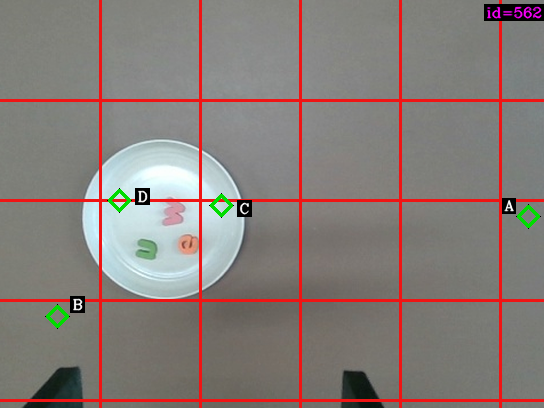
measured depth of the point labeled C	554 millimetres
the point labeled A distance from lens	580 millimetres
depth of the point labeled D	550 millimetres
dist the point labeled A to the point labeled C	392 millimetres
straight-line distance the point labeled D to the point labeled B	181 millimetres
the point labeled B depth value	568 millimetres
